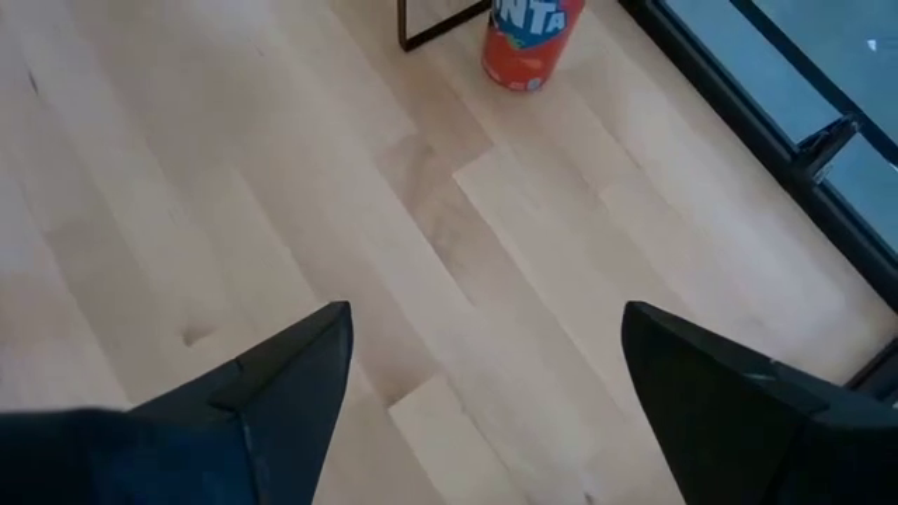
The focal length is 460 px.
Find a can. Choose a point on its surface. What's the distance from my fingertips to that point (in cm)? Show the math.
Where the fingertips would meet: at (492, 330), depth ~ 10.9 cm
Can: at (531, 23), depth ~ 31.8 cm
Ahead = object depth - fingertip depth = 31.8 - 10.9 = 20.9 cm
Right of the fingertips ~ 4.8 cm
Down from the fingertips ~ -17.9 cm
Straight-line distance = sqrt(ahead**2 + right**2 + down**2) = sqrt(20.9**2 + 4.8**2 + (-17.9)**2) = 27.9 cm
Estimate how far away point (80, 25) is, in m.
0.381
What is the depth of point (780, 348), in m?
0.357
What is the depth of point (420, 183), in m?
0.369
